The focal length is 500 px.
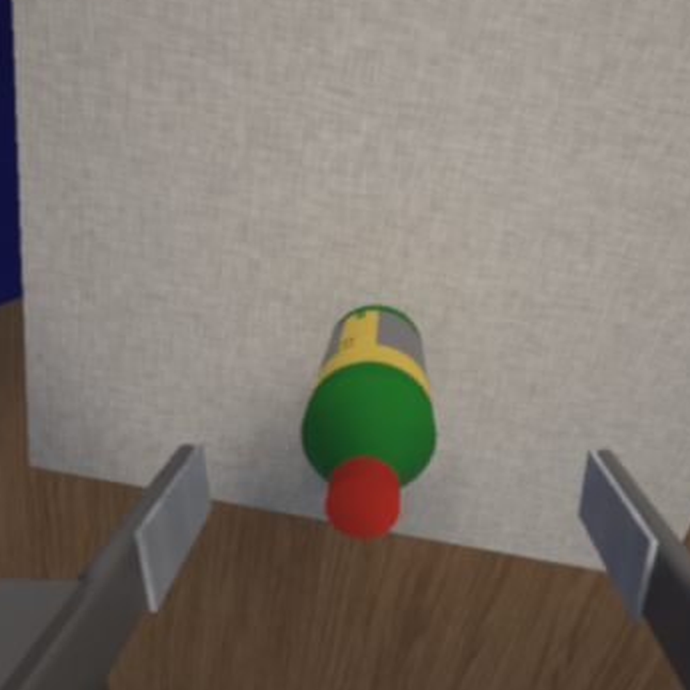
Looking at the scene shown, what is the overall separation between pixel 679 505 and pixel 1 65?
0.876m

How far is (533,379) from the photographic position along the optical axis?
14.16 inches

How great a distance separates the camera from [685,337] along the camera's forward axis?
338 millimetres

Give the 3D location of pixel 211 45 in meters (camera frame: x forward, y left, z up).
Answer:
(0.304, 0.079, 0.181)

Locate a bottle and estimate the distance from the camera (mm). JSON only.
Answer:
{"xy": [369, 419], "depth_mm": 222}

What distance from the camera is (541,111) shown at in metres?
0.298

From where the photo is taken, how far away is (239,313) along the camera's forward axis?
363 millimetres

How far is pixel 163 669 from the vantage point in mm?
1475

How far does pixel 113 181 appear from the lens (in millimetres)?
338

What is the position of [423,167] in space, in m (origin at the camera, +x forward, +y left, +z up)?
(0.316, -0.051, 0.115)

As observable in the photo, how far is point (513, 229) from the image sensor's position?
1.063 feet

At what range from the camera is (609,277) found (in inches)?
12.95

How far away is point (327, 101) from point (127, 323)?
0.208m
